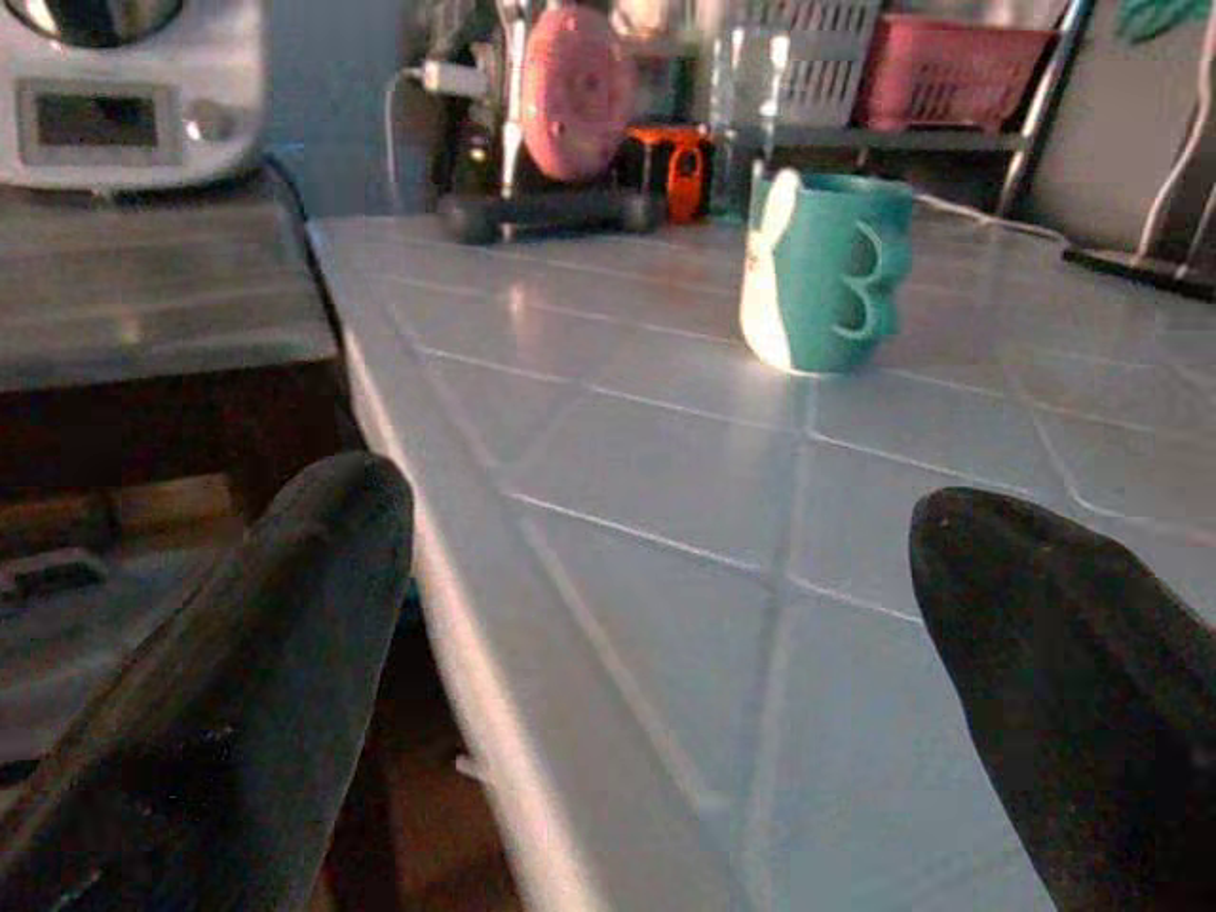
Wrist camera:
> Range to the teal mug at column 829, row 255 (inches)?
14.0
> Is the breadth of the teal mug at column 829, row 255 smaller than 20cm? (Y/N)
Y.
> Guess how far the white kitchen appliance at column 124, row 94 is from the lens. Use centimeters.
66.8
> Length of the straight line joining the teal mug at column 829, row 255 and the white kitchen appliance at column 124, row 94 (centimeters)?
65.7
